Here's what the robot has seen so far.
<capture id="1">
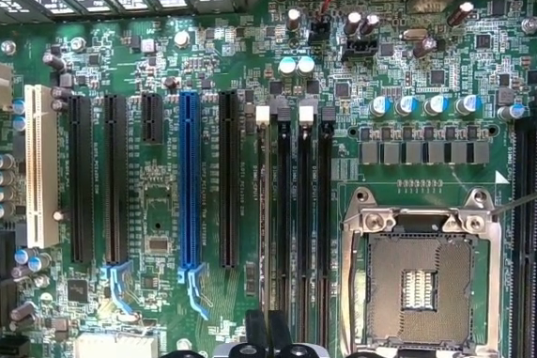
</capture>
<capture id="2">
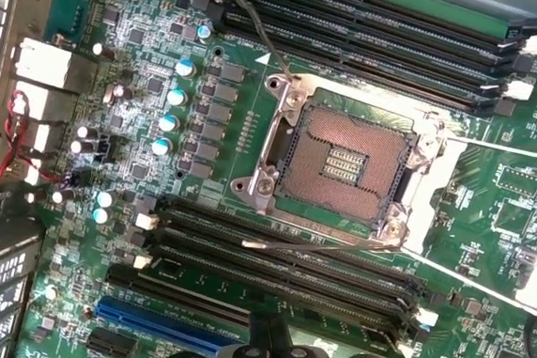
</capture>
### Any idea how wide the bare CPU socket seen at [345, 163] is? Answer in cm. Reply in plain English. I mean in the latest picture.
Somewhere near 8.8 cm.

